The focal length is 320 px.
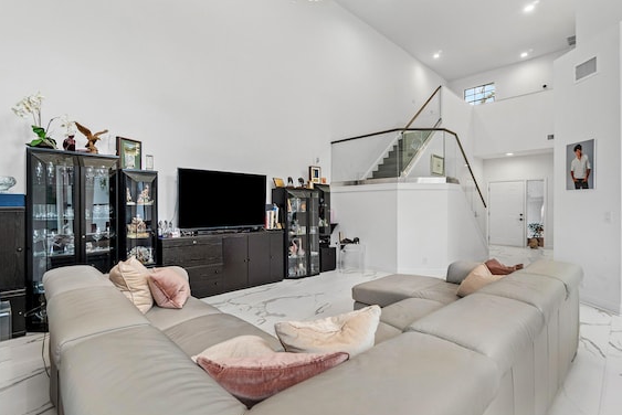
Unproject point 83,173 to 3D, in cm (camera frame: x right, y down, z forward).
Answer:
(-252, -37, 347)

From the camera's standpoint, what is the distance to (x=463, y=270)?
3.39m

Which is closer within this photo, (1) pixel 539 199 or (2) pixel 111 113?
(2) pixel 111 113

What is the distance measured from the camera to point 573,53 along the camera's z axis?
4530 mm

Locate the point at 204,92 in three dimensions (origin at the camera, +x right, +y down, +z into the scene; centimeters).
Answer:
(-164, -178, 488)

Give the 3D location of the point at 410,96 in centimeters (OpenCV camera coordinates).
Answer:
(292, -330, 966)

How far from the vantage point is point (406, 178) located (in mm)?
6162

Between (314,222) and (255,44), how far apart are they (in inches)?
131

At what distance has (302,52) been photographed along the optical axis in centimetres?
636

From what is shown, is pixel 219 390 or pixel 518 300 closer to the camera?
pixel 219 390

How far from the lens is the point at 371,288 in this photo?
3235mm

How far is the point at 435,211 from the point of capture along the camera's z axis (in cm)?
616

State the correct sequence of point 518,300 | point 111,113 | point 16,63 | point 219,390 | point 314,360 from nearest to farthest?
point 219,390, point 314,360, point 518,300, point 16,63, point 111,113

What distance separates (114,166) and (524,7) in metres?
9.02

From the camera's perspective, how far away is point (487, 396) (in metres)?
1.06

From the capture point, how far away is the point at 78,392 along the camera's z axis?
880 mm

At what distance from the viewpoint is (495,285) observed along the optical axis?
2053mm

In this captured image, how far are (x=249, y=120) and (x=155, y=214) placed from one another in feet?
7.53

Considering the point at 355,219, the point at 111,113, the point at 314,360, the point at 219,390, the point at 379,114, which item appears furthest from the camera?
the point at 379,114

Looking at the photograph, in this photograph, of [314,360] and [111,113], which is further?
[111,113]

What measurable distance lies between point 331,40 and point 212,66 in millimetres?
3232

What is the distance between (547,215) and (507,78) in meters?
4.45

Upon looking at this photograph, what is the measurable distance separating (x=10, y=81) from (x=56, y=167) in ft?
3.47
